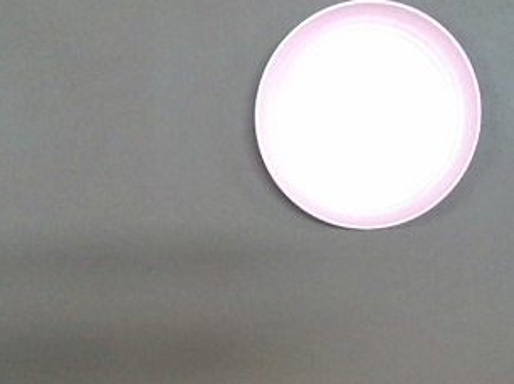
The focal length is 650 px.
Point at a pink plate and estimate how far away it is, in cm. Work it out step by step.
Pixel: (368, 114)
Edge pixels: (285, 196), (449, 32)
Span in pixels = √((449 - 285)² + (196 - 32)²) = 232 px
Physical span ≈ 20.1 cm
Distance from the camera = focal length · physical span / span in pixels = 650 · 20.1 / 232 = 56.3 cm
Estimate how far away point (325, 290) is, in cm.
61.7
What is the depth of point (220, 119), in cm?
59.3
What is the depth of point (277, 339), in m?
0.626
